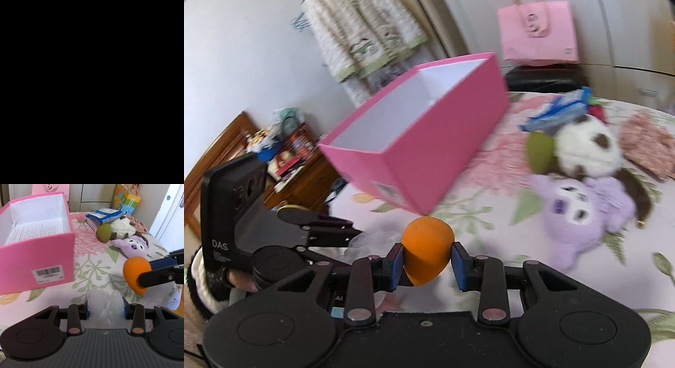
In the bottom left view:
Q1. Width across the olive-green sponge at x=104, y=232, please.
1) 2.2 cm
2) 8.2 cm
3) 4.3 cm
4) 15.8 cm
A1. 3)

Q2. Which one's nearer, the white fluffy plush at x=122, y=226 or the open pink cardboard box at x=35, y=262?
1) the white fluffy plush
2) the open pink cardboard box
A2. 2)

